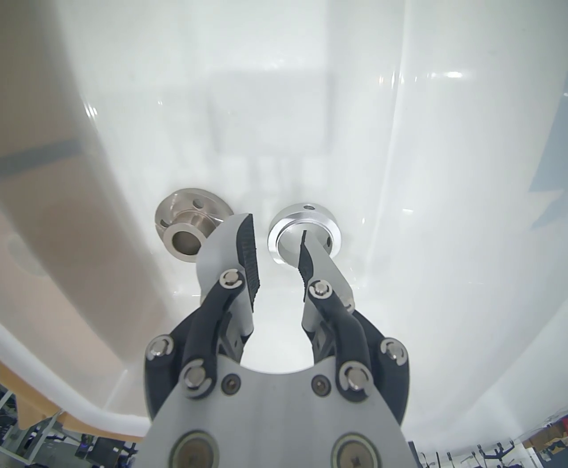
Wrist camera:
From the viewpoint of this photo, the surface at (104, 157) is 12.5 centimetres away.
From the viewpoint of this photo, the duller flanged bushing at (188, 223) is 12.7 centimetres away.
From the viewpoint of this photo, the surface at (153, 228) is 15.2 centimetres away.
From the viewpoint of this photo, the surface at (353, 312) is 8.5 centimetres away.
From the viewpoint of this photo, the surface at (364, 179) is 13.1 centimetres away.
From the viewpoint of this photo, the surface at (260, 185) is 13.4 centimetres away.
